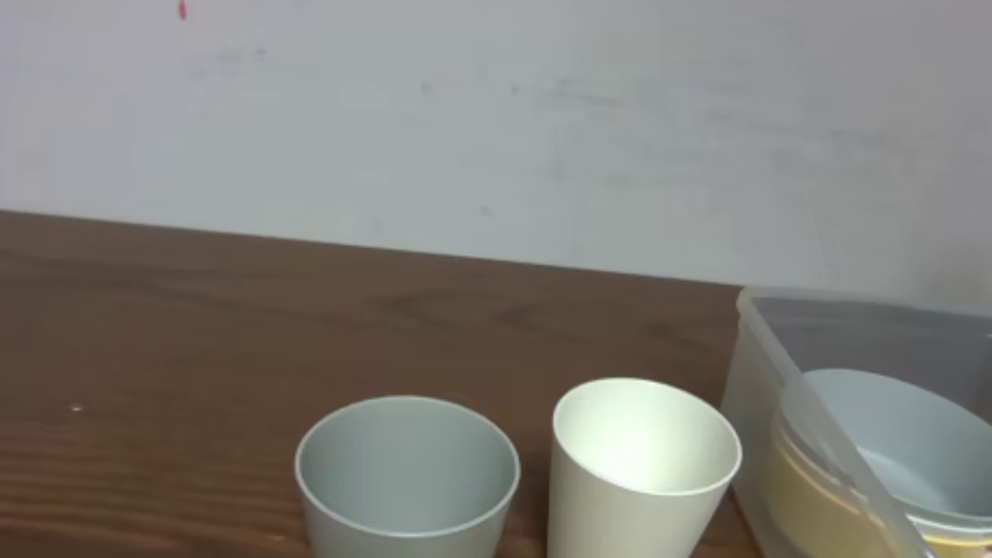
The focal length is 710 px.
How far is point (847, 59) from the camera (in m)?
0.524
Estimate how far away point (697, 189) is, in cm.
57.5
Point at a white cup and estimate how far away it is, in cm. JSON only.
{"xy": [645, 450], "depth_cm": 32.2}
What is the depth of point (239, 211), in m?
0.573
